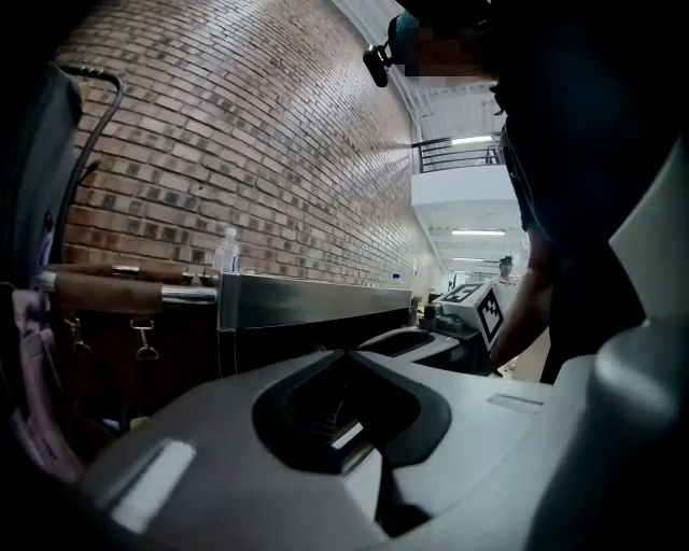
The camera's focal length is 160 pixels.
**Question:** If I'm looking through this camera, how far away is the spot at 345,191?
(A) 0.19 meters
(B) 0.62 meters
(C) 0.34 meters
(D) 1.12 meters
**Answer:** (D)

**Question:** Is the spot at 366,127 located more distant from the camera compared to the spot at 470,228?
(A) No
(B) Yes
**Answer:** (A)

**Question:** What's the distance from my viewpoint to the spot at 401,264?
(A) 4.64 meters
(B) 2.26 meters
(C) 19.63 meters
(D) 9.54 meters
**Answer:** (B)

